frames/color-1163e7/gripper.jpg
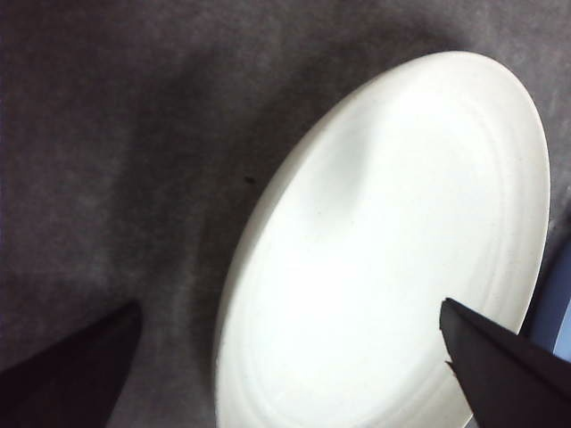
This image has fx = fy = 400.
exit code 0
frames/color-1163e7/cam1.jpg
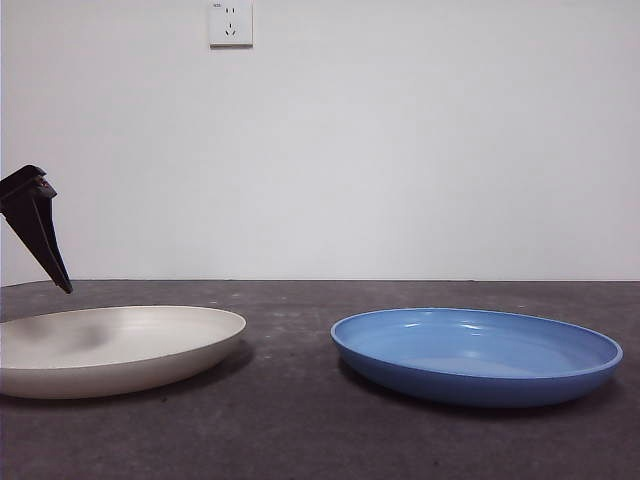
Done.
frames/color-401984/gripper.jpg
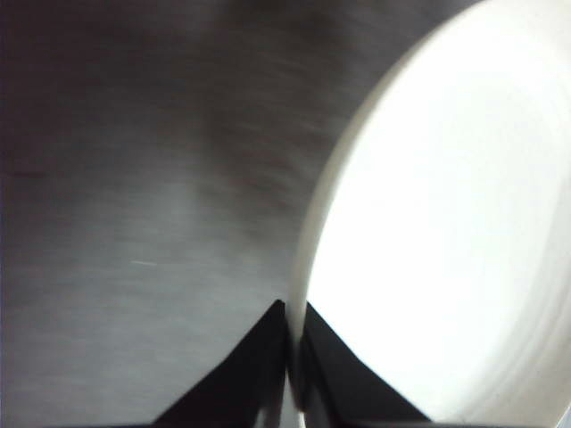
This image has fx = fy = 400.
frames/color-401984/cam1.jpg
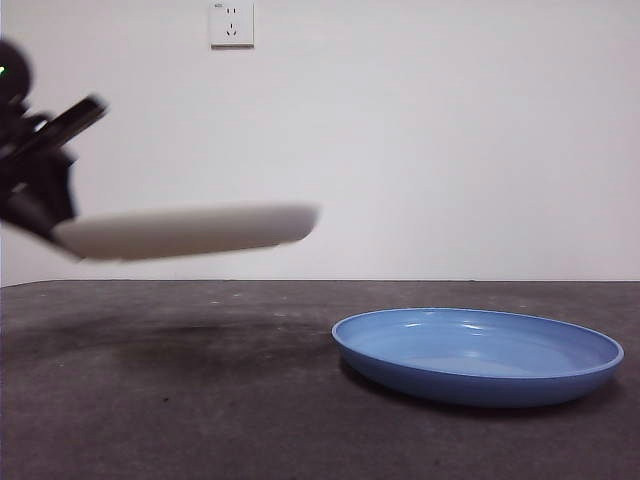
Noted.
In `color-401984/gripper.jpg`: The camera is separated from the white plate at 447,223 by 15.9 cm.
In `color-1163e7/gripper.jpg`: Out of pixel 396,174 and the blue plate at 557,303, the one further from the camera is the blue plate at 557,303.
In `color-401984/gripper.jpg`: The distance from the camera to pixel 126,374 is 18.9 cm.
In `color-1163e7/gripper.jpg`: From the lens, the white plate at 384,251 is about 18.5 cm away.
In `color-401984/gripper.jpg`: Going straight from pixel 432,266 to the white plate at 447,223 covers 1.8 cm.
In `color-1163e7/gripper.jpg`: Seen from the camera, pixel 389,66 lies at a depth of 16.5 cm.
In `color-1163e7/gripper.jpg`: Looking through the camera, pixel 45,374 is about 8.3 cm away.
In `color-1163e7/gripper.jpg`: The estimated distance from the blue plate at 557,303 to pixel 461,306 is 23.1 cm.
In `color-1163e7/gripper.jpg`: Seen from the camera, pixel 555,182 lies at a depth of 28.2 cm.
